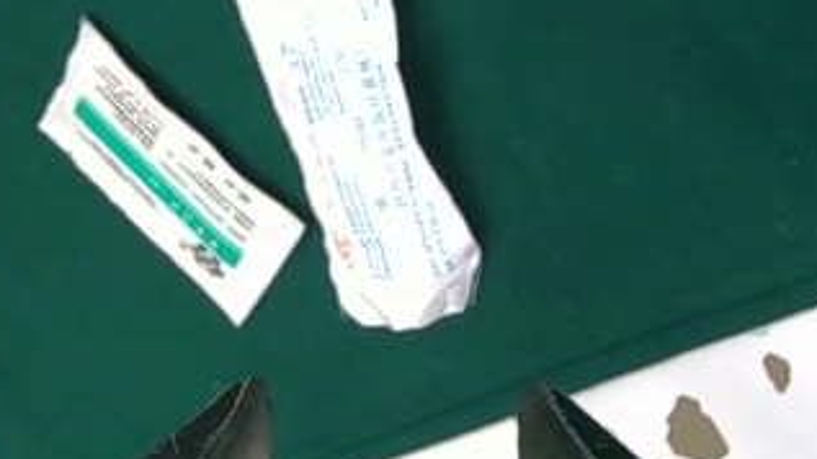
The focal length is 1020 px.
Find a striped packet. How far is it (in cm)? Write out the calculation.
Position in the image: (171, 171)
Endpoints: (65, 71), (275, 280)
Apparent size = √((275 − 65)² + (280 − 71)²) = 296 px
Physical size ≈ 9.3 cm
Distance = focal length × physical size / apparent size = 1020 × 9.3 / 296 = 32.0 cm
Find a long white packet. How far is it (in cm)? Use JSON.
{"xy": [349, 114], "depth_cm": 25.8}
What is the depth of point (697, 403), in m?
0.258
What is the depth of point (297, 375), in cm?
31.8
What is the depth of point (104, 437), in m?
0.378
